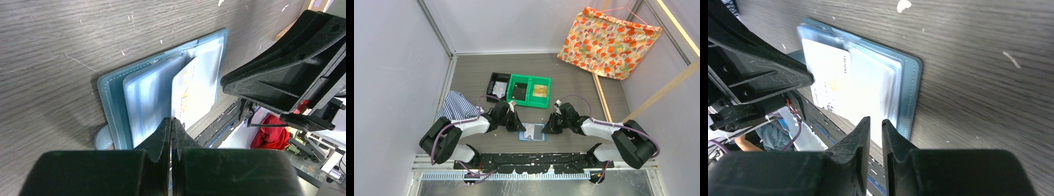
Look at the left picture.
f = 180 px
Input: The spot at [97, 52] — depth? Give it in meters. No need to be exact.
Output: About 0.10m.
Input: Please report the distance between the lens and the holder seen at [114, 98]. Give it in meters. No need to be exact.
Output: About 0.12m.
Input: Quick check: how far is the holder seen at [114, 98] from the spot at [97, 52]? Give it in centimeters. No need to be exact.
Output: 3cm
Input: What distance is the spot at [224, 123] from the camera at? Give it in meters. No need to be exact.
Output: The camera is 0.36m from the spot at [224, 123].
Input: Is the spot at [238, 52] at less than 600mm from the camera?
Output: yes
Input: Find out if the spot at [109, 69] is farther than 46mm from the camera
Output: yes
